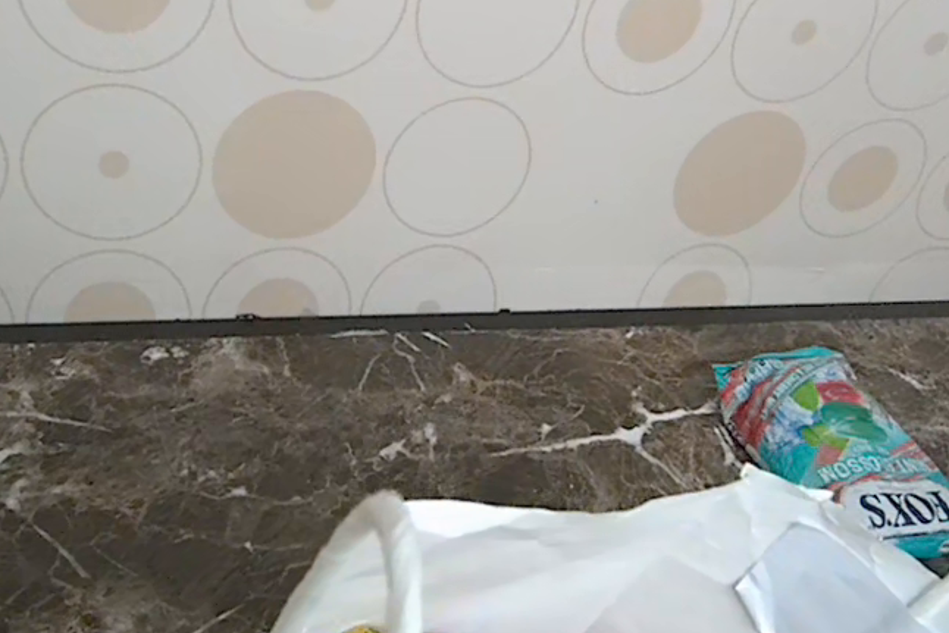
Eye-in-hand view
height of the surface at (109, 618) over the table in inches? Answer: Roughly 0 inches.
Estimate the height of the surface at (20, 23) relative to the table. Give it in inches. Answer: Roughly 7 inches.
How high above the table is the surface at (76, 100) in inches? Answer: Roughly 5 inches.
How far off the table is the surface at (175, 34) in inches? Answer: Roughly 7 inches.
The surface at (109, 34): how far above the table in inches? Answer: Roughly 7 inches.
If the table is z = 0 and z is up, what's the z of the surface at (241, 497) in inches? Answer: Roughly 0 inches.
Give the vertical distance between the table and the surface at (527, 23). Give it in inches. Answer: Roughly 8 inches.
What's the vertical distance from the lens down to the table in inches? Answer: Roughly 18 inches.
